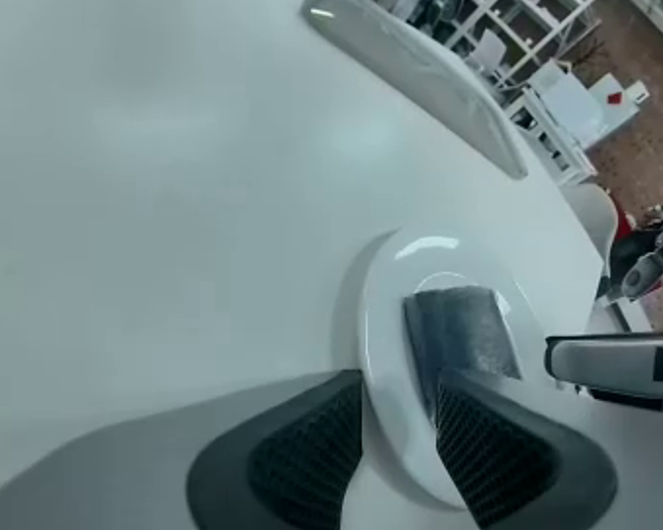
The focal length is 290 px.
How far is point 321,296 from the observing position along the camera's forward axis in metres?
0.13

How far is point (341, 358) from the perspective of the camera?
122mm

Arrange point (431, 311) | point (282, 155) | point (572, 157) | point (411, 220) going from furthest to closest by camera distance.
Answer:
point (572, 157) → point (411, 220) → point (282, 155) → point (431, 311)

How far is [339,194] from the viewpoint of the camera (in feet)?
0.54

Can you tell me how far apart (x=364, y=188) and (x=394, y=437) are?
13.4 centimetres

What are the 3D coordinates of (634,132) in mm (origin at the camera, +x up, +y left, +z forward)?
(1462, -3429, 2067)

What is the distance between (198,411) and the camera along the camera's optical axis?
0.333 ft

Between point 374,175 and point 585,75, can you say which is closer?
point 374,175

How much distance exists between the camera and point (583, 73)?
227.7 cm

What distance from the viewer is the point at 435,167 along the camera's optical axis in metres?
0.24

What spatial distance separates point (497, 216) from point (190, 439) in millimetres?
290

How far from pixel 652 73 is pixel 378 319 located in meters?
4.41

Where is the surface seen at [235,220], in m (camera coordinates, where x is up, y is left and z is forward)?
(0.019, 0.041, 0.128)

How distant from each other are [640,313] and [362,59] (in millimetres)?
4302

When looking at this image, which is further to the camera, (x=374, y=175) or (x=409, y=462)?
(x=374, y=175)

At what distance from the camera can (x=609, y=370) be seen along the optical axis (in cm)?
11.6

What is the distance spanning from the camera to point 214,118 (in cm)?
14.3

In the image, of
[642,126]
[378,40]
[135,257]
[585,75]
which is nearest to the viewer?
[135,257]

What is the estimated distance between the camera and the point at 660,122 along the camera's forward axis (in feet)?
5.92

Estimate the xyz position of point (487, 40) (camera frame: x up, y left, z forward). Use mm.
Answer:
(2380, -1563, 2285)

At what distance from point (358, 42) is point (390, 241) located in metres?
0.25

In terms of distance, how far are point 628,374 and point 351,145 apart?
8.62 inches

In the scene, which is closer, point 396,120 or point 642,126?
point 396,120
